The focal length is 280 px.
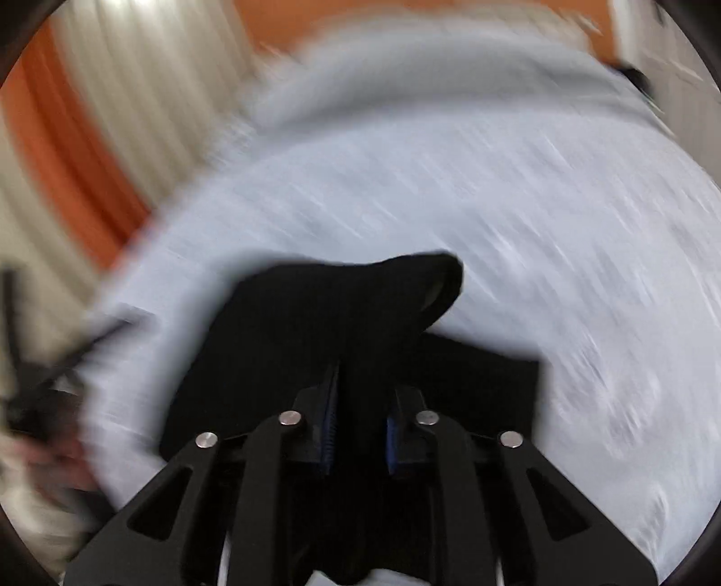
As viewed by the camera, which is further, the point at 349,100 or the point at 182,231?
the point at 349,100

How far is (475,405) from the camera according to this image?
17.5 centimetres

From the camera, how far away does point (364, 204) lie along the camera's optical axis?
0.397 metres

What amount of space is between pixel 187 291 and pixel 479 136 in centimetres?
62.4

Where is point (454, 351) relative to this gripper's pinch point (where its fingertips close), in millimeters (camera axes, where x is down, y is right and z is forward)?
(11, 76, 83)

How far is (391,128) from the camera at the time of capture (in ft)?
1.964

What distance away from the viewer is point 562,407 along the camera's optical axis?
6.22 inches

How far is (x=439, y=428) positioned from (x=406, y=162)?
1.540 ft

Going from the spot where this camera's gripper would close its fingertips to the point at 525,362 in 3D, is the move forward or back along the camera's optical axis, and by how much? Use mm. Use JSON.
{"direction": "forward", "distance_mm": 61}

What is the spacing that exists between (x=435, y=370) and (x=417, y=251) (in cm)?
14.7

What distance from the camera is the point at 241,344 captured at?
0.893 feet

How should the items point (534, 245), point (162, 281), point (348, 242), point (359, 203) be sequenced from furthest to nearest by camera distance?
point (162, 281)
point (359, 203)
point (348, 242)
point (534, 245)

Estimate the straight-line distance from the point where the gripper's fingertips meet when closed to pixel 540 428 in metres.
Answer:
0.151

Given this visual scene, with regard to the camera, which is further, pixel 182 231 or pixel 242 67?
pixel 242 67

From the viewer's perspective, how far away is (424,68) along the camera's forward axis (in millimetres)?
572

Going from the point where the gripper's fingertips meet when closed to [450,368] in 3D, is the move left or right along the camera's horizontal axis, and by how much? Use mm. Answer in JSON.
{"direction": "right", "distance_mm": 70}

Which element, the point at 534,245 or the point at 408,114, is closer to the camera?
the point at 534,245

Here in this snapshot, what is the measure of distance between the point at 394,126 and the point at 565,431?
0.697 metres

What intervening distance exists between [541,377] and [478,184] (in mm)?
289

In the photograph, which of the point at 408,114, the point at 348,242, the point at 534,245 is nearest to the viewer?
the point at 534,245

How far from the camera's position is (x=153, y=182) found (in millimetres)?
1132

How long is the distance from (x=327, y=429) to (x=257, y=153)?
0.938 metres

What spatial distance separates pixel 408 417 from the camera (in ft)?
0.271

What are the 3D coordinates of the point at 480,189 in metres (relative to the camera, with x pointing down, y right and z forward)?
(-0.146, 0.171, 0.347)

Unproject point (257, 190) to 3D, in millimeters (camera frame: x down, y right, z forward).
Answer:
(-233, -228, 569)

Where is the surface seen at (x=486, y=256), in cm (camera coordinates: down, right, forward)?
(-3.9, 13.5, 27.0)

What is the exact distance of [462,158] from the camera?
1.371ft
